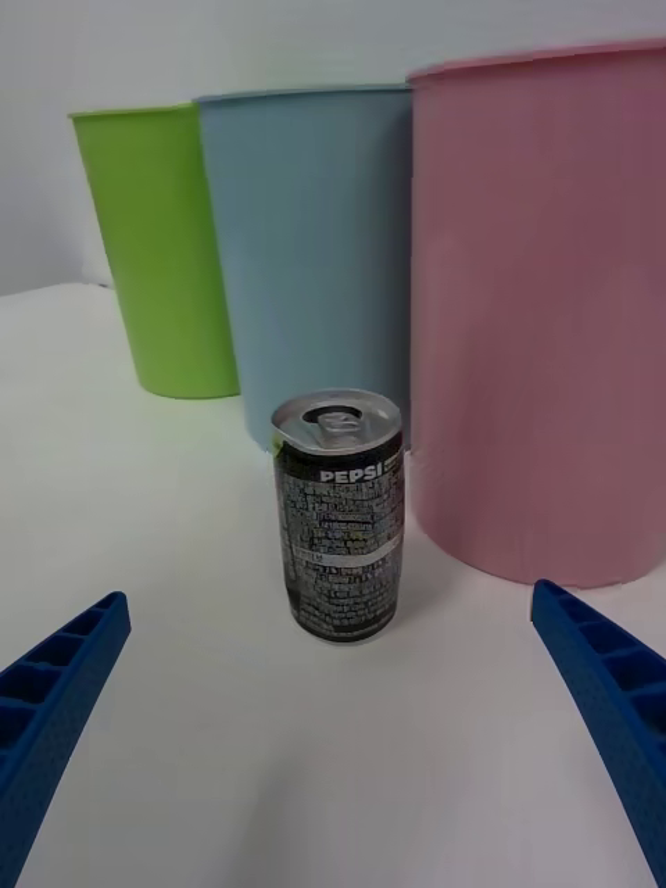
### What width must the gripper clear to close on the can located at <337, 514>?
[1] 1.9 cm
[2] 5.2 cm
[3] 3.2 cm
[2] 5.2 cm

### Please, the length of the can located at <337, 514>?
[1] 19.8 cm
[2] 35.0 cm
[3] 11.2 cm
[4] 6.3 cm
[3] 11.2 cm

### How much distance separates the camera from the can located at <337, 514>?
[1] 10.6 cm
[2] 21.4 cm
[2] 21.4 cm

